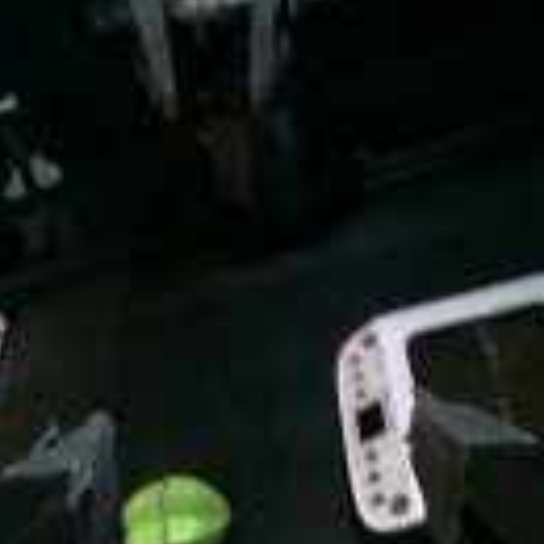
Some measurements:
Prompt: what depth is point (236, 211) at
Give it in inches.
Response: It's about 27.2 in away.

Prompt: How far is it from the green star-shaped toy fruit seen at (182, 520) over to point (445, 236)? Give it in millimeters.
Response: Roughly 330 mm.

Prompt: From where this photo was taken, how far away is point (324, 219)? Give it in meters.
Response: Point (324, 219) sits about 0.659 m away.

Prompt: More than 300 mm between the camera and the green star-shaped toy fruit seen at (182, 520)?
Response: Yes

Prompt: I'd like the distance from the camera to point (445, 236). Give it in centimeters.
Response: Depth: 63.7 cm.

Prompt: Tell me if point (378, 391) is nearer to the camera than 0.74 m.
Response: Yes

